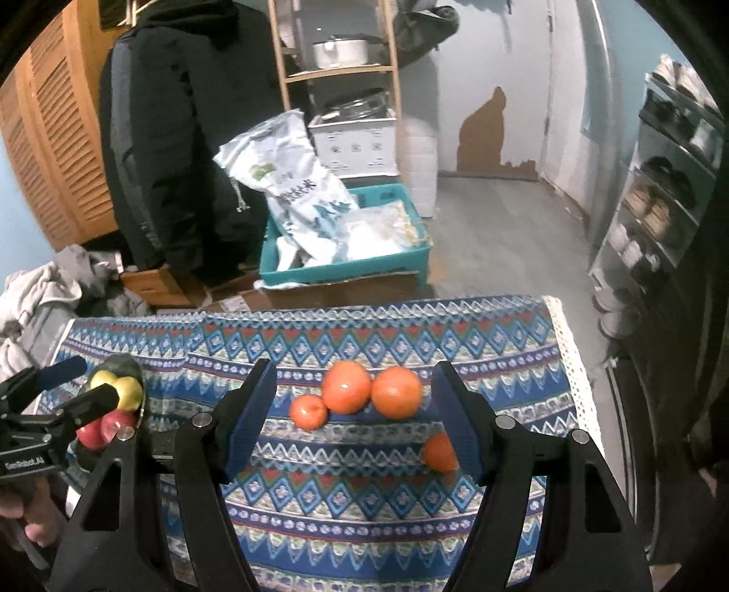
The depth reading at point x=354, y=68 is 53.4 centimeters.
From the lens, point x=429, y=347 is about 38.3 centimeters away.
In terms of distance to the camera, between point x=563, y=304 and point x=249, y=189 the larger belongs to point x=563, y=304.
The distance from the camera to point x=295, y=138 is 56.3 centimeters.
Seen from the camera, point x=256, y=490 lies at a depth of 27.2 centimeters.
